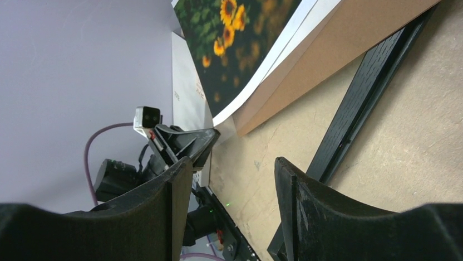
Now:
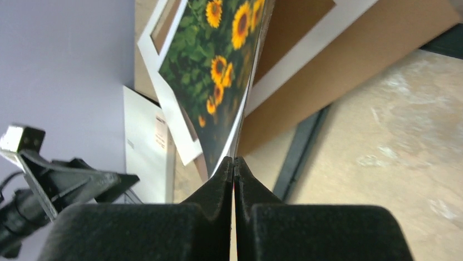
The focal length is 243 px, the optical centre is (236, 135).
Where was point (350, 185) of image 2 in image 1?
[439, 156]
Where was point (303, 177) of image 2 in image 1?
[362, 139]
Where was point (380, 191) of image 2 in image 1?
out of view
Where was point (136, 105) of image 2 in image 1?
[181, 52]
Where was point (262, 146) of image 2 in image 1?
[310, 95]
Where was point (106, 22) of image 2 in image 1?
out of view
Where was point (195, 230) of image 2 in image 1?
on the gripper
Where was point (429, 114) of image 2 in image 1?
out of view
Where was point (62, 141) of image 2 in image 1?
[112, 86]
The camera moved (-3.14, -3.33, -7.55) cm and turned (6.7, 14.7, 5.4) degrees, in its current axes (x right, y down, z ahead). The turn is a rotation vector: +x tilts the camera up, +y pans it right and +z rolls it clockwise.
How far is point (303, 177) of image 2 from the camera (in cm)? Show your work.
Same point in image 1: (362, 139)
Lens distortion: small
Without the rotation = (362, 139) rotated by (-6.7, -14.7, -5.4) degrees = (292, 158)
Shift in y = 158 - 177 = -19 px
Pixels from centre = 158 - 135 = 23 px
Depth = (focal length * move down - pixels from centre * move ahead) / shift = (243 * (-3.33) - 23 * (-7.55)) / (-19) = (-809.19 - (-173.65)) / (-19) = -635.54 / (-19) = 33.4 cm
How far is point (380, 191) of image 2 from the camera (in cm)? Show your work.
Same point in image 1: out of view, so can't triangulate
Estimated depth ~ 26.8 cm
